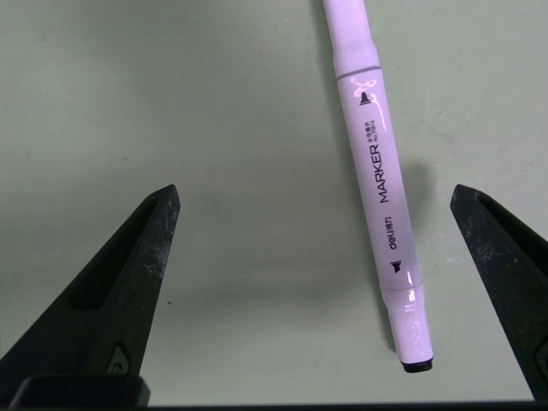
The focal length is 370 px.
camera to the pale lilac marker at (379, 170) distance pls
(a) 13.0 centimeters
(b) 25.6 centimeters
(a) 13.0 centimeters
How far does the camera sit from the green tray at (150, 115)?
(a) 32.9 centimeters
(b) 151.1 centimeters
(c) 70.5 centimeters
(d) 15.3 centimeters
(d) 15.3 centimeters
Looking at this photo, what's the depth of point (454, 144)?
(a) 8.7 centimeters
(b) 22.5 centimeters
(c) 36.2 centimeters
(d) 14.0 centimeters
(d) 14.0 centimeters
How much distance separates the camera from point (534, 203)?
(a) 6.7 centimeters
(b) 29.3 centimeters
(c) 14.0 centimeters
(c) 14.0 centimeters
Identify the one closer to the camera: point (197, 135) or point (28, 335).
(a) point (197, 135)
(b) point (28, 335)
(b) point (28, 335)
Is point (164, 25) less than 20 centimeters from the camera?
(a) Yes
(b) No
(a) Yes
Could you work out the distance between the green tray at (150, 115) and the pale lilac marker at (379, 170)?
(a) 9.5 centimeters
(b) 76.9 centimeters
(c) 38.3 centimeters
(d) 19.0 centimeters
(a) 9.5 centimeters
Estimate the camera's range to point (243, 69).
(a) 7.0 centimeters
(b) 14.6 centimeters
(b) 14.6 centimeters
